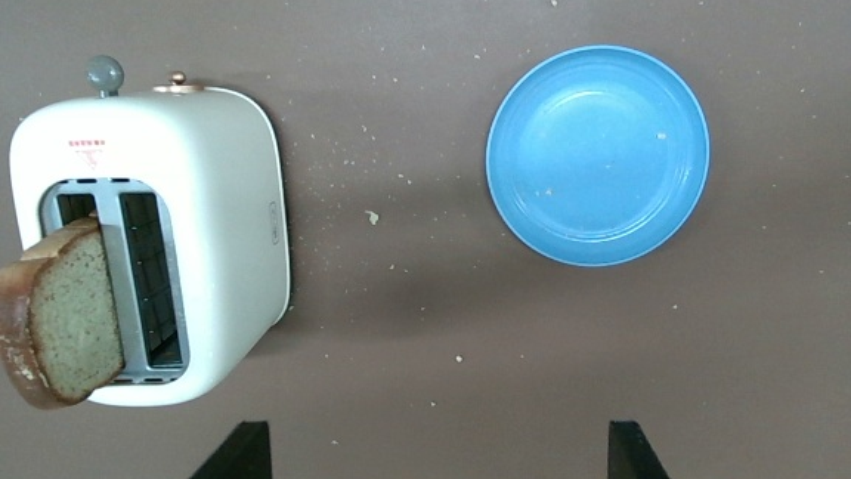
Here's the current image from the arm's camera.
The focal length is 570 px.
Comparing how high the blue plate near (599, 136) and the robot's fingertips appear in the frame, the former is higher.
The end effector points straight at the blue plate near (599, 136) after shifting 4.7 in right and 4.0 in up.
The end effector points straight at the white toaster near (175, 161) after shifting 7.4 in left and 3.1 in up.
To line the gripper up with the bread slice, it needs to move 9.6 in left.
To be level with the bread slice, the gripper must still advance 7.1 in.
